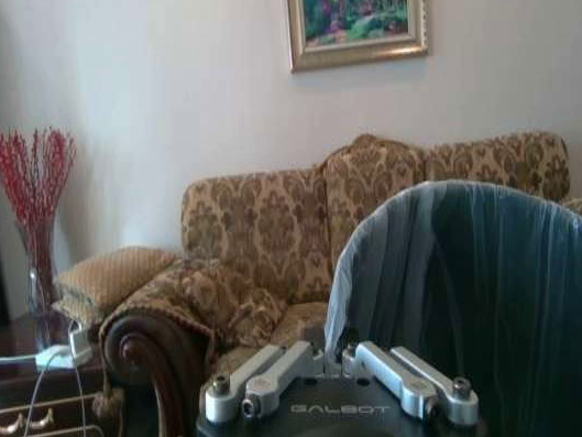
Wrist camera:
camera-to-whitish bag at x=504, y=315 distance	0.26 m.
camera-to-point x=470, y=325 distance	0.27 m.
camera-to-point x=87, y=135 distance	2.13 m.
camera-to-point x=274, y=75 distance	2.09 m.
